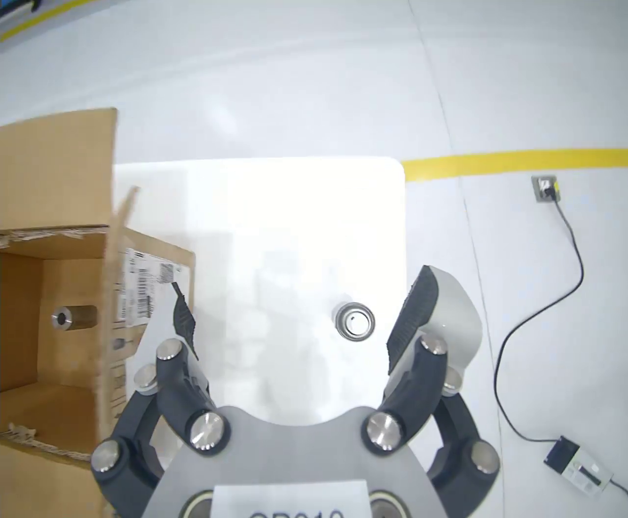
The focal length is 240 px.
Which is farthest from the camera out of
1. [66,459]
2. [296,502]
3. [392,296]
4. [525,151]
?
[525,151]

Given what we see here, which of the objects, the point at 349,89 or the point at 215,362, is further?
the point at 349,89

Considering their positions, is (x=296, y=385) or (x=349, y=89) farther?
(x=349, y=89)

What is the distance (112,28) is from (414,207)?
199.9 cm

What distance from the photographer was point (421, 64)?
1044mm

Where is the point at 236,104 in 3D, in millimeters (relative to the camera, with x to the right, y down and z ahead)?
(-332, -755, 1074)

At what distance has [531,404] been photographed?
79.5 cm

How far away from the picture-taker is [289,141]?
3.373ft

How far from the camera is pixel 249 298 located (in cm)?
36.7

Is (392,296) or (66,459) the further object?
(392,296)

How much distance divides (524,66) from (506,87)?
0.195 metres

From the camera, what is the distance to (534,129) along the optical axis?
0.969m

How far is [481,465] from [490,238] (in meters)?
1.091

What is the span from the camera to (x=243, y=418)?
2.46 inches

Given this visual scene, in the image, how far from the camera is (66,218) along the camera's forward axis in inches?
8.69

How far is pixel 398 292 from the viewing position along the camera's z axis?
34.9 cm

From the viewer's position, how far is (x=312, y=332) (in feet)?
1.164

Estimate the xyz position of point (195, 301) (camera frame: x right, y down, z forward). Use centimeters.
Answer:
(-17.5, 6.0, 37.3)

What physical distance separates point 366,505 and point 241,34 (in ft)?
5.573

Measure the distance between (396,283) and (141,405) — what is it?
0.331 meters

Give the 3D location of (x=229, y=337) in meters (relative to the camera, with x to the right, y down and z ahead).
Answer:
(-0.118, 0.114, 0.363)

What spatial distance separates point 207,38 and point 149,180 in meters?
1.316

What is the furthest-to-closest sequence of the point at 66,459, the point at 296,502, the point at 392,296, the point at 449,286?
the point at 392,296 → the point at 66,459 → the point at 449,286 → the point at 296,502
